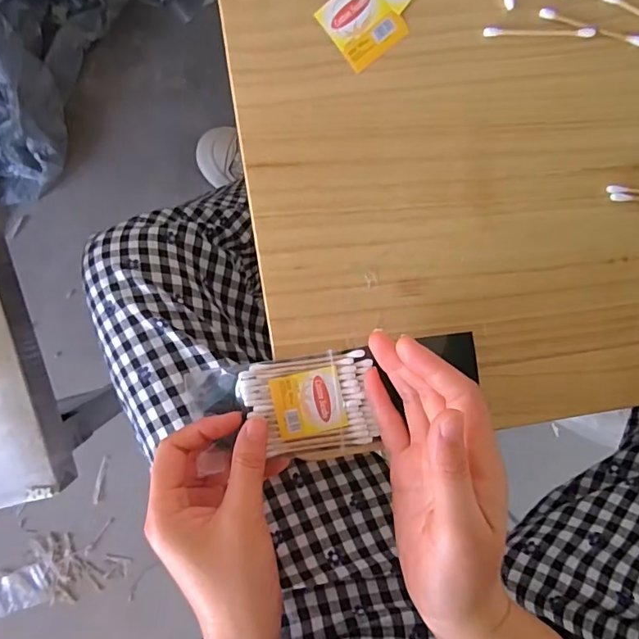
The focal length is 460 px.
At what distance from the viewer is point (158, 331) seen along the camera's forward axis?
1.074ft

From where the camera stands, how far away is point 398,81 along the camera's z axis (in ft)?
0.94

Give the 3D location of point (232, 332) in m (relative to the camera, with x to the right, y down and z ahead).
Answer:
(-0.068, 0.010, 0.360)

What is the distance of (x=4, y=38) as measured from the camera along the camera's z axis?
67.3 centimetres

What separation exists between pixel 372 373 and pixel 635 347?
18.7cm

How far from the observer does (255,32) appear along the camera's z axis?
27.6 centimetres

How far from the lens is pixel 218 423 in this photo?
0.27 m

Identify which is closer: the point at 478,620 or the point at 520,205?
the point at 478,620

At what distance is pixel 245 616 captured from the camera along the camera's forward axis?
0.23 m

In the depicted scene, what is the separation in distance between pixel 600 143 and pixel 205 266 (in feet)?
0.97

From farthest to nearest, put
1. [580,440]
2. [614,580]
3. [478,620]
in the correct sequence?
[580,440], [614,580], [478,620]

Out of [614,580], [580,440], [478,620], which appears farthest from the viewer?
[580,440]

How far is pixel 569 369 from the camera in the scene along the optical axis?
1.004 ft

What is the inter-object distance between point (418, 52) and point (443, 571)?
29.0 cm

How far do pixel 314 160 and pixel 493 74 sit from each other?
124 millimetres

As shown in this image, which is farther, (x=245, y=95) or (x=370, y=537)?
(x=370, y=537)

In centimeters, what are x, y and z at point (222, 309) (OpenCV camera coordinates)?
(-7.8, -0.8, 37.1)

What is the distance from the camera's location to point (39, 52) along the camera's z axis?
718 millimetres

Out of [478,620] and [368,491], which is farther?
[368,491]

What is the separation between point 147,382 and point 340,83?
0.23 metres

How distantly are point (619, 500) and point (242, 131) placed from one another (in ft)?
1.21

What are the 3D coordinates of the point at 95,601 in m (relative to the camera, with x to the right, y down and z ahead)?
(-0.405, 0.510, 0.821)

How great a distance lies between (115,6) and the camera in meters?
0.75
